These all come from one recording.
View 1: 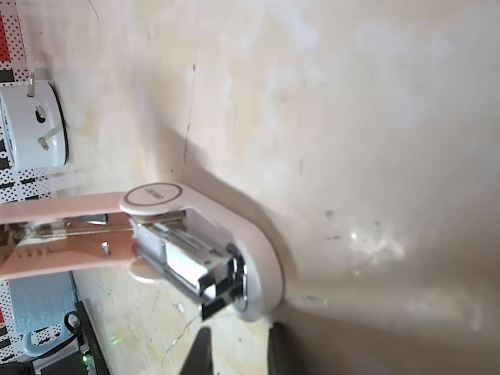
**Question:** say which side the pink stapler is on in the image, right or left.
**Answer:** Left

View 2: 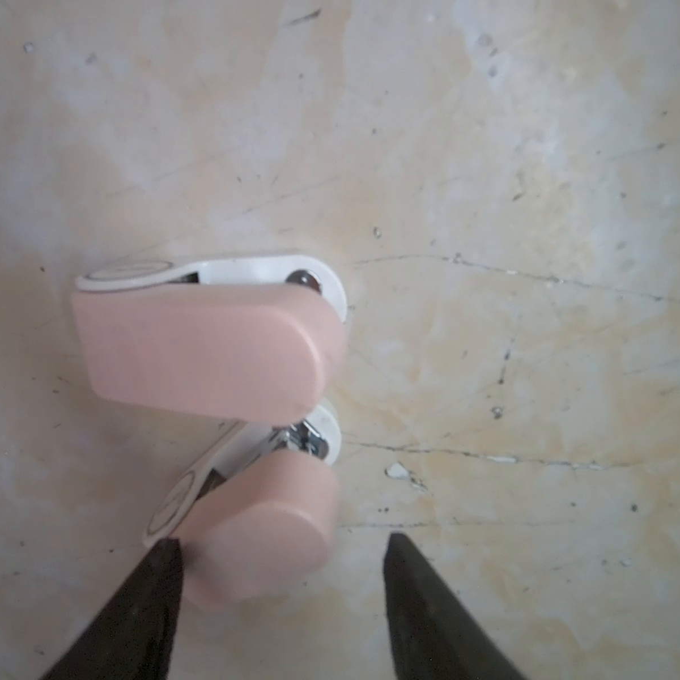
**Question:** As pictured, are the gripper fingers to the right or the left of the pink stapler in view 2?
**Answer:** Right

